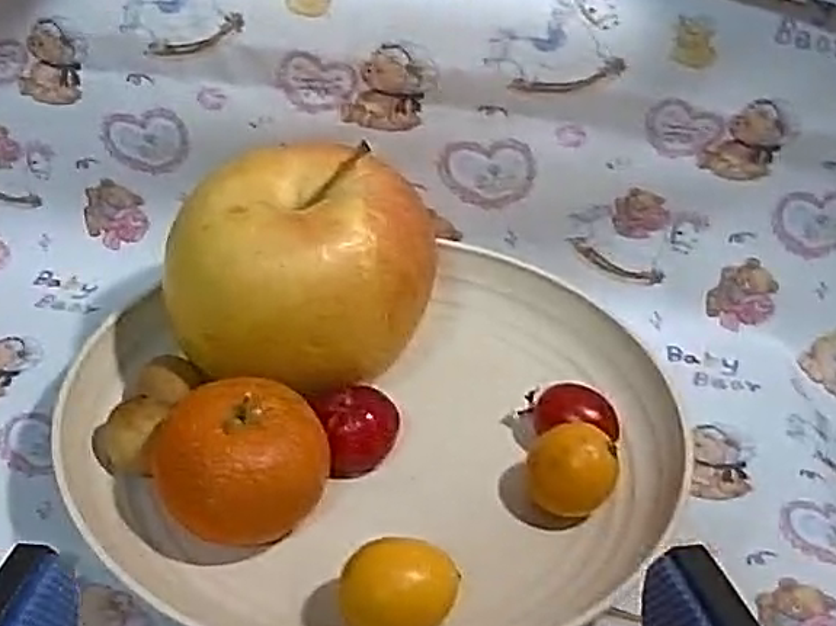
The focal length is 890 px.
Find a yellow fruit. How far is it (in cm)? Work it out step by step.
Pixel: (399, 586)
Edge pixels: (345, 565), (446, 616)
Span in pixels = sqrt((446 - 345)^2 + (616 - 565)^2) = 113 px
Actual span ≈ 2.8 cm
Depth = focal length * actual span / span in pixels = 890 * 2.8 / 113 = 22.1 cm
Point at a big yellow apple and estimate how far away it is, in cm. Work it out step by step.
Pixel: (301, 251)
Edge pixels: (164, 253), (434, 278)
Span in pixels = sqrt((434 - 164)^2 + (278 - 253)^2) = 271 px
Actual span ≈ 8.4 cm
Depth = focal length * actual span / span in pixels = 890 * 8.4 / 271 = 27.6 cm
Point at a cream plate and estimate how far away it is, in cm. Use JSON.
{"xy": [503, 330], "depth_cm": 33.4}
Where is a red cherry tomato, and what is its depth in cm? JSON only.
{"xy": [567, 403], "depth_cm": 27.9}
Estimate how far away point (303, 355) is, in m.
0.262
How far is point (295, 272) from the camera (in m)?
0.254
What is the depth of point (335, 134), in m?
0.325
